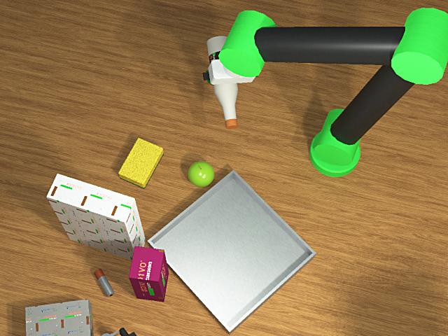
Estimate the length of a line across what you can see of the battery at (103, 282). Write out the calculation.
Actual size ≈ 7.1 cm
Opposite edges: (97, 270), (111, 295)
Size in the image = √((111 - 97)² + (295 - 270)²) = 29 px
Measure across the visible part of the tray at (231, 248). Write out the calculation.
Actual size ≈ 30.7 cm
Opposite edges: (192, 204), (273, 295)
Size in the image = √((273 - 192)² + (295 - 204)²) = 122 px
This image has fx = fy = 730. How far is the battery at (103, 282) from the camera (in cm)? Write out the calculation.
Distance = focal length × actual size / size in the image = 730 × 7.1 / 29 = 178.7 cm
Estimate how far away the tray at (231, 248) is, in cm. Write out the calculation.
Distance = focal length × actual size / size in the image = 730 × 30.7 / 122 = 183.7 cm
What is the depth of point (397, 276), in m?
1.817
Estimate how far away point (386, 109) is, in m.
1.610
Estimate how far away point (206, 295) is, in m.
1.789
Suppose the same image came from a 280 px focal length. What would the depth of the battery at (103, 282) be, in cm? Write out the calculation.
Distance = focal length × actual size / size in the image = 280 × 7.1 / 29 = 68.6 cm
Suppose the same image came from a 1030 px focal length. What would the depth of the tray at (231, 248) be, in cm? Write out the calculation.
Distance = focal length × actual size / size in the image = 1030 × 30.7 / 122 = 259.2 cm
